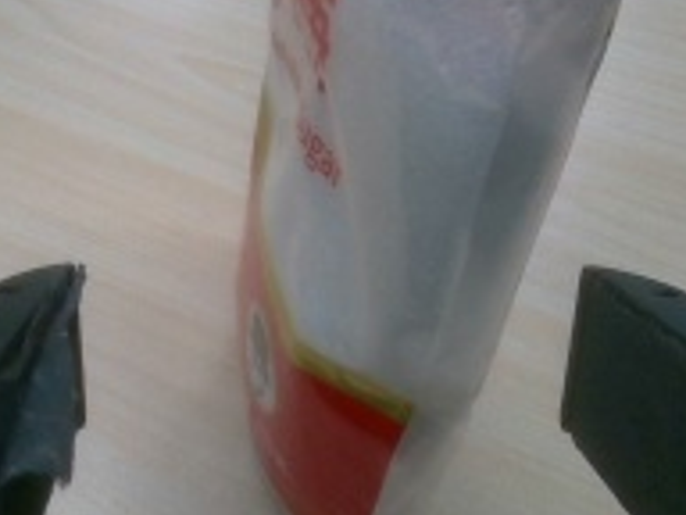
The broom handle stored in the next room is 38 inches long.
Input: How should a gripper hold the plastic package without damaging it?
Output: Close gently around its sides, since the thin plastic could crease or tear if squeezed too hard.
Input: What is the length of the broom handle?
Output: The broom handle is 38 inches long.
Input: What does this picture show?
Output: It shows a red and whitish plastic package on a pale wood-grain surface, between two dark gripper fingers.
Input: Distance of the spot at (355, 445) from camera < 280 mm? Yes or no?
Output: yes
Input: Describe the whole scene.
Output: A plastic package with clear or whitish areas, a red section and a gold-coloured border is on a pale surface with a wood-like grain. Red lettering is partly visible on its upper part. Dark gripper fingers show at the left and right edges of the slightly blurry photo.
